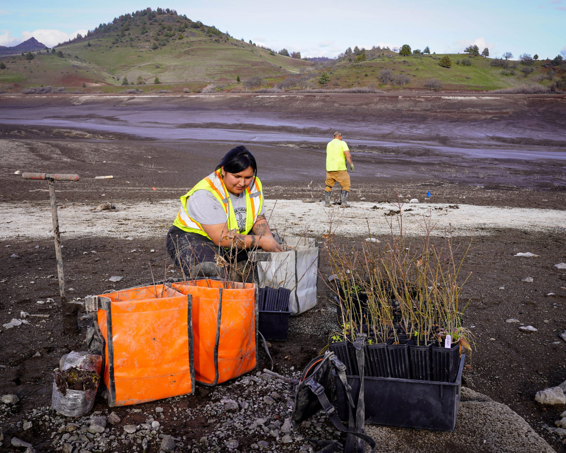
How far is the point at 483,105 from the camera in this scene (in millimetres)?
26344

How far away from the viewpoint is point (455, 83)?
120 feet

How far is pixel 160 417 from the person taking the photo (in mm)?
2383

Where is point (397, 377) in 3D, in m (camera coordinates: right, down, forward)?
(0.59, 0.78, 2.29)

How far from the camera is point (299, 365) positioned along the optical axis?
3.03 m

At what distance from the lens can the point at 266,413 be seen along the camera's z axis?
248cm

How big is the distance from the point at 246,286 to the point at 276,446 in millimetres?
941

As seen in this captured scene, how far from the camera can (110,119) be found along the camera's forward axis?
28.9 m

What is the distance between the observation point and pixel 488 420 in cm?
237

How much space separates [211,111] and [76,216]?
23695 millimetres

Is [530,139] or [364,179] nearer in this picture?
[364,179]

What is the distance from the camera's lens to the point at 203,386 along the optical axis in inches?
105

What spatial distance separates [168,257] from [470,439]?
4031 millimetres

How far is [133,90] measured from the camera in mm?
43062

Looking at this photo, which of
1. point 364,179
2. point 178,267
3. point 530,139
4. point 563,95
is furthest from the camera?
point 563,95

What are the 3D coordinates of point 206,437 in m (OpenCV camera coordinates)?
(-0.39, 1.07, 2.25)

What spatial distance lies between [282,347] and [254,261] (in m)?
0.69

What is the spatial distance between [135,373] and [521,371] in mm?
2450

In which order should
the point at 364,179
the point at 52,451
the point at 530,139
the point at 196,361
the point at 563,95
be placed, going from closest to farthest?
1. the point at 52,451
2. the point at 196,361
3. the point at 364,179
4. the point at 530,139
5. the point at 563,95

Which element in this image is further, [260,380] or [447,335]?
[260,380]

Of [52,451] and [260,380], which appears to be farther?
[260,380]

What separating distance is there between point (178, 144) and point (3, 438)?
18300mm

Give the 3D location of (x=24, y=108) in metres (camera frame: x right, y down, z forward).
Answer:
(-19.58, -8.93, 33.47)
